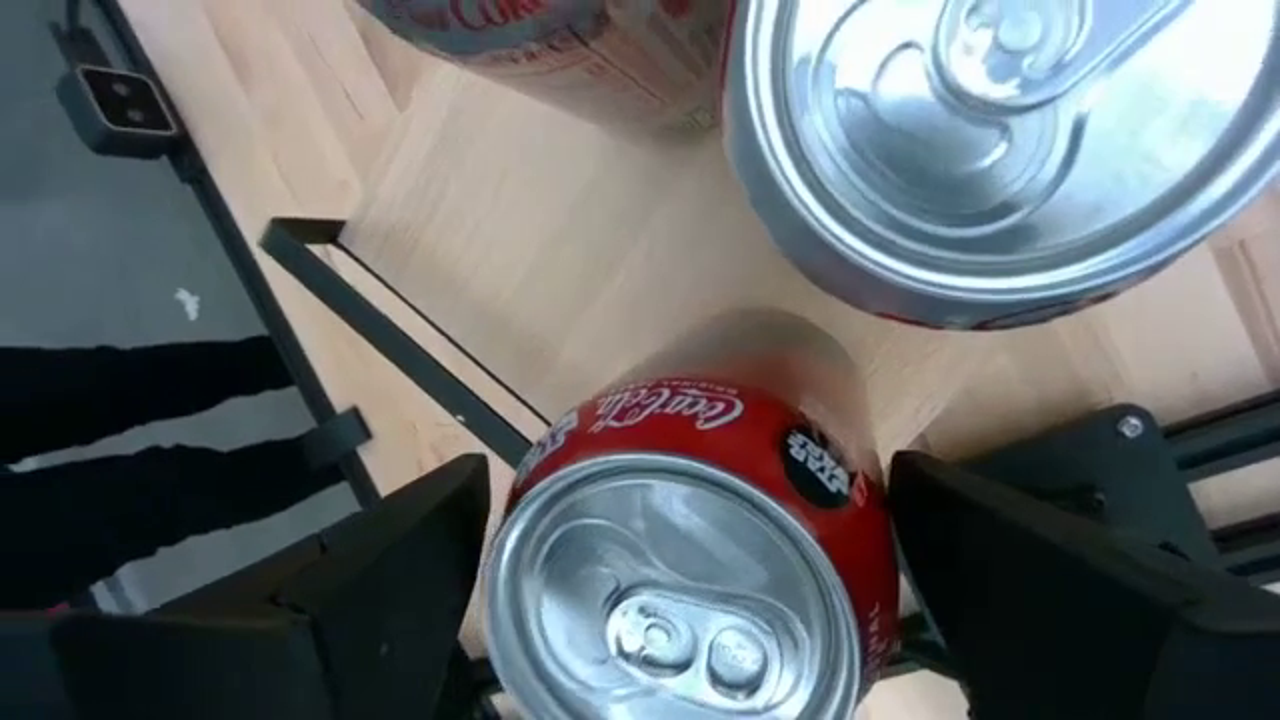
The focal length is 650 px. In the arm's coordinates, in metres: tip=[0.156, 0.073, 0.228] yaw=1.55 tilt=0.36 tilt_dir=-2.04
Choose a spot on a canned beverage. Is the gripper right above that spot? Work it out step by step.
Canned beverage: pixel (691, 573)
Where the gripper would land: (696, 474)
Gap right in the image ≈ 0.006 m
Gap up in the image ≈ -0.003 m
Image right, in the arm's axes = (cos(yaw), sin(yaw)) = (cos(1.55), sin(1.55)) = (0.021, 1.000)
Image up, in the arm's axes = (-sin(yaw), cos(yaw)) = (-1.000, 0.021)
Move = gap right × image right + gap up × image up = 0.006 × (0.021, 1.000) + (-0.003) × (-1.000, 0.021) = (0.003, 0.006) m
Goal = tip + move = (0.156, 0.073) + (0.003, 0.006) = (0.159, 0.079) m
Length of the move = √(0.003² + 0.006²) = 0.007 m
Lined up (within 0.02 m)? 0.007 < 0.02, so yes
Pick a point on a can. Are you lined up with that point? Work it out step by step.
Can: pixel (621, 59)
Where the gripper would land: (696, 474)
Gap right in the image ≈ -0.017 m
Gap up in the image ≈ 0.070 m
Image right, in the arm's axes = (cos(yaw), sin(yaw)) = (cos(1.55), sin(1.55)) = (0.021, 1.000)
Image up, in the arm's axes = (-sin(yaw), cos(yaw)) = (-1.000, 0.021)
Move = gap right × image right + gap up × image up = -0.017 × (0.021, 1.000) + 0.070 × (-1.000, 0.021) = (-0.070, -0.016) m
Goal = tip + move = (0.156, 0.073) + (-0.070, -0.016) = (0.086, 0.057) m
Length of the move = √((-0.070)² + (-0.016)²) = 0.072 m
Lined up (within 0.02 m)? 0.072 ≥ 0.02, so no
